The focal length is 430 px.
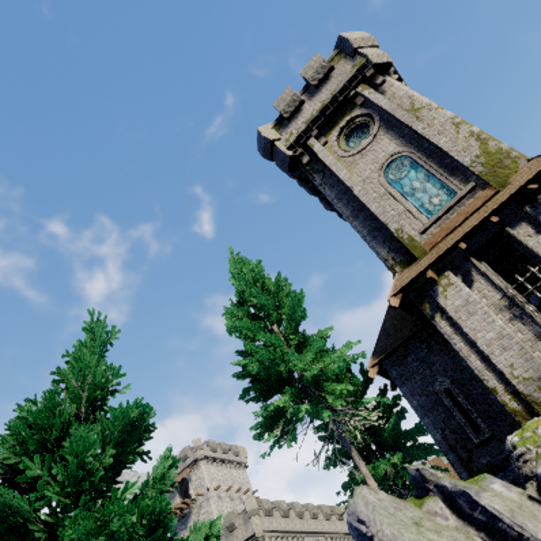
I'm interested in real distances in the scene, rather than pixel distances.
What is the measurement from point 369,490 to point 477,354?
5.29 metres

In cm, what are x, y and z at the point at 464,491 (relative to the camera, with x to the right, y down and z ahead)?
(473, 545, 1079)

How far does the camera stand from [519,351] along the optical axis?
12.8 m

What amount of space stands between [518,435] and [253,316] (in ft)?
33.8

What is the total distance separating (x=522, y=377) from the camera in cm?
1252

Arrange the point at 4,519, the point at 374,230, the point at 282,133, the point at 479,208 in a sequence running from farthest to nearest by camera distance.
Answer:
the point at 282,133 > the point at 374,230 > the point at 479,208 > the point at 4,519

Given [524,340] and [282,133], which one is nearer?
[524,340]

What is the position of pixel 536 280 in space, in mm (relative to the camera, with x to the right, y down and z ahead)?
(14101, 603, 24271)

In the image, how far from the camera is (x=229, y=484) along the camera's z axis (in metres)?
64.3

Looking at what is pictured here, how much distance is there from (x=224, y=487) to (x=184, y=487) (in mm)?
6930

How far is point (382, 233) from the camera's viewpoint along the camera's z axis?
1824cm

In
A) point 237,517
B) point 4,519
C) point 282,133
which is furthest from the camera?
point 237,517

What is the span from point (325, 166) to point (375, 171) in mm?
3352

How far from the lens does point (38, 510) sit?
590 cm

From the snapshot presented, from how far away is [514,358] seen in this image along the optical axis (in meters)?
12.9

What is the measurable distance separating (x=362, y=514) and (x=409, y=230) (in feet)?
33.5

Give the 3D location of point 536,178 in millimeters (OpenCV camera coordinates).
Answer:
(8381, -2879, 14592)

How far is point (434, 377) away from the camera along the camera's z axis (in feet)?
56.8

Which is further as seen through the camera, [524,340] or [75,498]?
[524,340]

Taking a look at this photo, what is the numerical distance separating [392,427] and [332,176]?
1186 centimetres

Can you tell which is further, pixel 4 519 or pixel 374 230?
pixel 374 230

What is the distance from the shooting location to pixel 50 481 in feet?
20.3

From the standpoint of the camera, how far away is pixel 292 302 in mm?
17588
